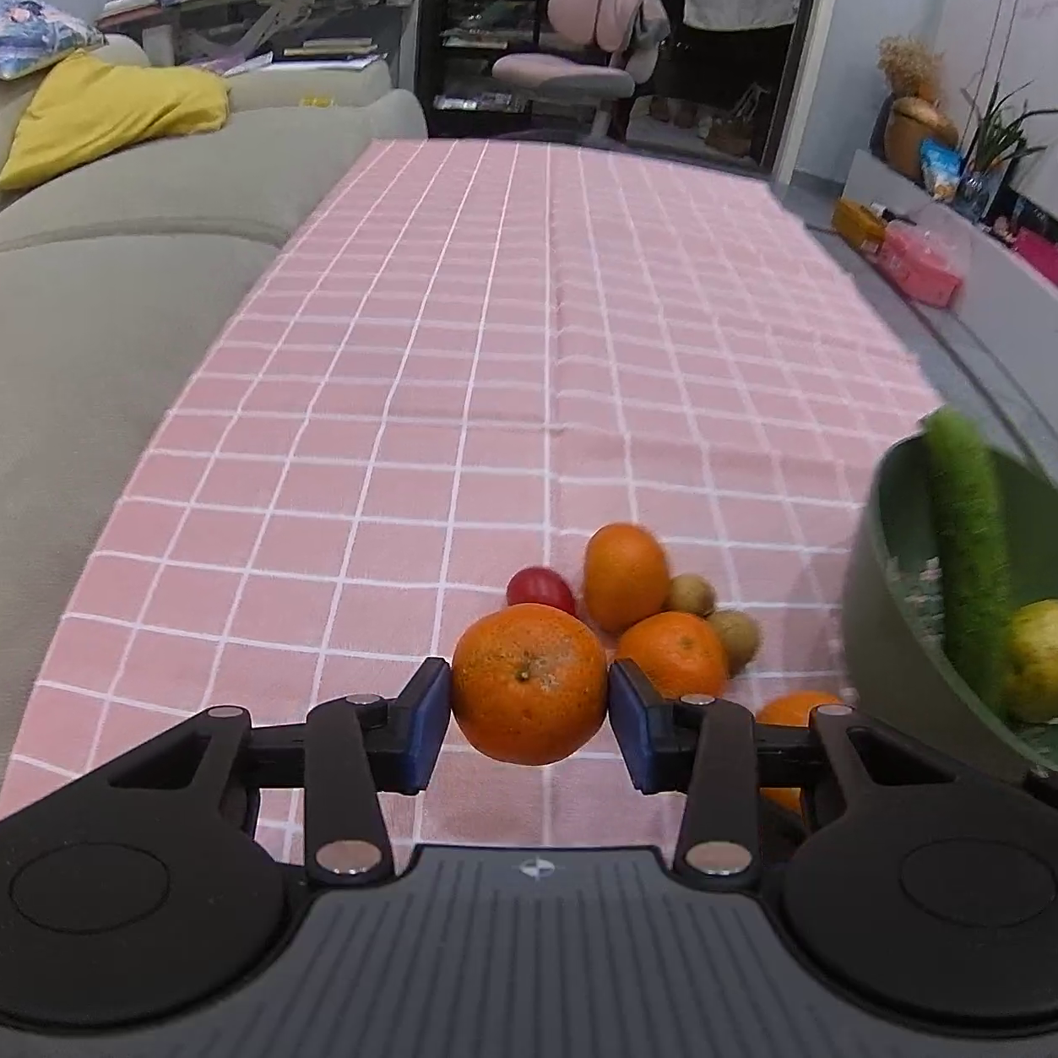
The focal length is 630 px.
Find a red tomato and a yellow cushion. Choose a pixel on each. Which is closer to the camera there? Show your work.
Red tomato: at (534, 583), depth ≈ 25.8 cm
Yellow cushion: at (89, 106), depth ≈ 71.9 cm
Compare the depths: 25.8 < 71.9
Closer to the camera: red tomato
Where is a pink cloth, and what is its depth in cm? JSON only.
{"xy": [501, 350], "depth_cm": 41.5}
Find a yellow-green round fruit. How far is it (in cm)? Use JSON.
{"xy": [1050, 637], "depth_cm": 22.0}
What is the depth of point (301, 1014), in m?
0.037
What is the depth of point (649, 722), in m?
0.107
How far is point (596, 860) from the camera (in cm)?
6.0
